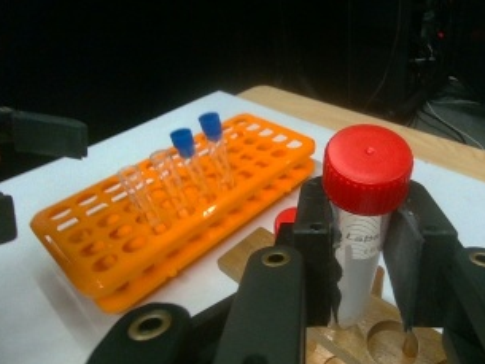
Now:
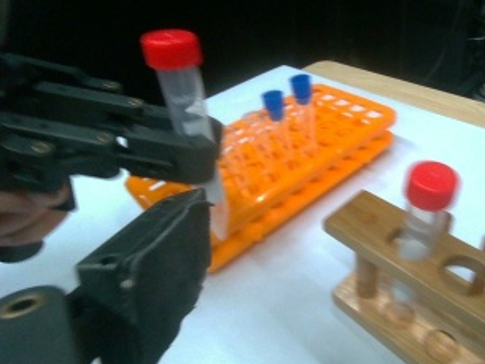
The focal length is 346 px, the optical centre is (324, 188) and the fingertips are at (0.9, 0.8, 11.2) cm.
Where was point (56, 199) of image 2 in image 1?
out of view
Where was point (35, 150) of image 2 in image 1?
out of view
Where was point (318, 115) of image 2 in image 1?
[239, 146]
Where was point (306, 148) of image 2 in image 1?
[223, 181]
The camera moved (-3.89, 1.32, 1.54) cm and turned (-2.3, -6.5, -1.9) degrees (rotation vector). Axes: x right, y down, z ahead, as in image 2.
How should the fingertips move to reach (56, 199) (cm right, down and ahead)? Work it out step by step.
Same point in image 1: out of view, so can't triangulate
Estimated depth ≈ 14.8 cm
Right of the camera = (x − centre x) × depth / focal length = (56 − 324) × 14.8 / 346 = -11.5 cm
Down from the camera = (y − centre y) × depth / focal length = (199 − 188) × 14.8 / 346 = 0.5 cm
From the fingertips = (right, down, depth) − fingertips = (-11.5, 0.5, 14.8) − (0.9, 0.8, 11.2) = (-12.4, -0.3, 3.6) cm
Between the fingers? no
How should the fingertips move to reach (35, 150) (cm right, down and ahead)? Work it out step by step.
Same point in image 1: out of view, so can't triangulate
Estimated depth ≈ 13.2 cm
Right of the camera = (x − centre x) × depth / focal length = (35 − 324) × 13.2 / 346 = -11.0 cm
Down from the camera = (y − centre y) × depth / focal length = (150 − 188) × 13.2 / 346 = -1.4 cm
From the fingertips = (right, down, depth) − fingertips = (-11.0, -1.4, 13.2) − (0.9, 0.8, 11.2) = (-11.9, -2.2, 2.0) cm
Between the fingers? no
